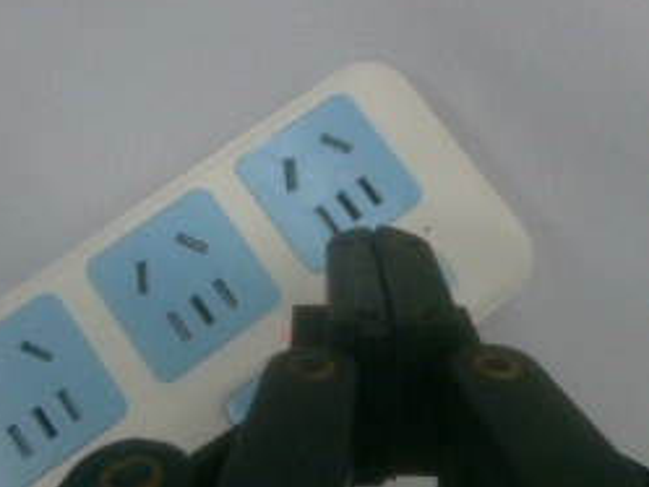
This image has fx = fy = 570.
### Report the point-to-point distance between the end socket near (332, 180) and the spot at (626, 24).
12.0 cm

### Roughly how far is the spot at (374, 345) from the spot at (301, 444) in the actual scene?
2.3 cm

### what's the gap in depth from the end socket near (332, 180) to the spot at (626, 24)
4.5 cm

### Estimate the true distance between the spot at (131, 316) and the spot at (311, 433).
8.2 cm

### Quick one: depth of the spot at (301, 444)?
5.9 cm

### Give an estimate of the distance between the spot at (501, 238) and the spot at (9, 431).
12.2 cm

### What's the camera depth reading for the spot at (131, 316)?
13.0 cm

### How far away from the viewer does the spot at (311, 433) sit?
6.0 cm

